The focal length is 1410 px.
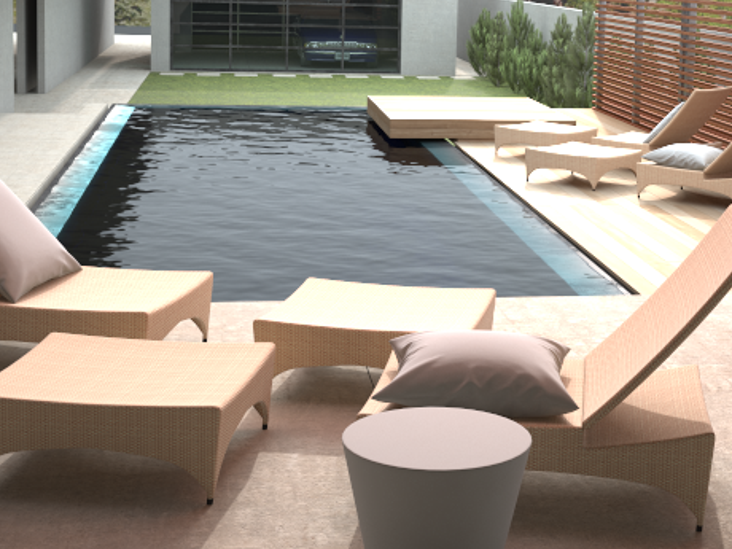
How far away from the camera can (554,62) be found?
942 inches

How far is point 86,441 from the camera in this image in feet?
13.8

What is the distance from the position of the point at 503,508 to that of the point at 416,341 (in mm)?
989

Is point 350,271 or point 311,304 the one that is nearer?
point 311,304

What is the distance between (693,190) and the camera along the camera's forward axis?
38.9 feet

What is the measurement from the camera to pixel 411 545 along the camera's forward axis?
11.3 feet

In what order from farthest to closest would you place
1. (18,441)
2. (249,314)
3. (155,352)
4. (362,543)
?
(249,314) > (155,352) > (18,441) > (362,543)

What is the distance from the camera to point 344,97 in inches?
1022

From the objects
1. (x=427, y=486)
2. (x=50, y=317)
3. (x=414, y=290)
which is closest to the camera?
(x=427, y=486)

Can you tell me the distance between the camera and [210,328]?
6129 mm

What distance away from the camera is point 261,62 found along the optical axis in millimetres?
31654

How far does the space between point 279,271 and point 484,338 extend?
447cm

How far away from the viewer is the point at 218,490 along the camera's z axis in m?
4.32

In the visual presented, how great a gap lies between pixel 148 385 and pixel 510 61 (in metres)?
23.6

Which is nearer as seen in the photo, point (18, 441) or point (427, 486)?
point (427, 486)

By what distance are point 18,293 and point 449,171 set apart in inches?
304

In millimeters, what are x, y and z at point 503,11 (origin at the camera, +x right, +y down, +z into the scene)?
(3111, -5956, 31479)

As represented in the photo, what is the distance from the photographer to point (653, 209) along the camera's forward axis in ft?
35.8

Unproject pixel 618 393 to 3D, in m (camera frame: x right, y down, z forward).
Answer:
(0.71, 0.33, 3.94)

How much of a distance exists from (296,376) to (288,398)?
276 mm

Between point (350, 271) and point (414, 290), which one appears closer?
point (414, 290)

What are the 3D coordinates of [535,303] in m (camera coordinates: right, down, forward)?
(0.80, 0.13, 6.61)

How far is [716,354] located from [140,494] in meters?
2.58
